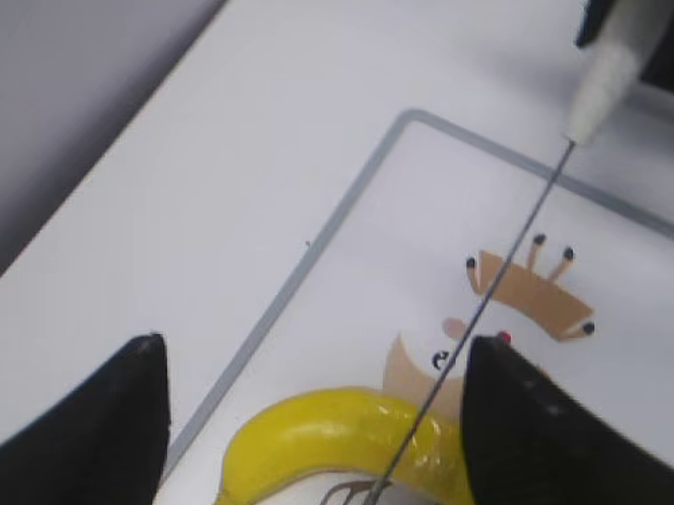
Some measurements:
Prompt: Work out how far pixel [108, 446] is from the camera's viewpoint. Give it in m. Digits only.
Response: 0.090

Prompt: Depth of pixel [293, 32] from the viewer (m)? Digits only.
Response: 0.418

Prompt: How distant is pixel [533, 20] from pixel [108, 446] (m)? Digits only.
Response: 0.385

